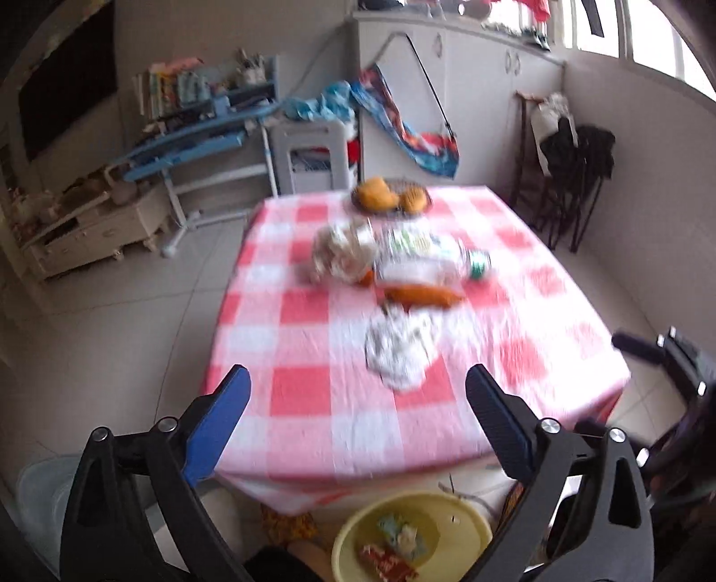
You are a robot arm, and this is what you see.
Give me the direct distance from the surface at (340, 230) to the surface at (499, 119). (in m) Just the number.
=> 1.372
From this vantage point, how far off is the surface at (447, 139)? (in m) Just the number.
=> 1.138
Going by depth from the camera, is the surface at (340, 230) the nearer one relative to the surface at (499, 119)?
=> Yes.
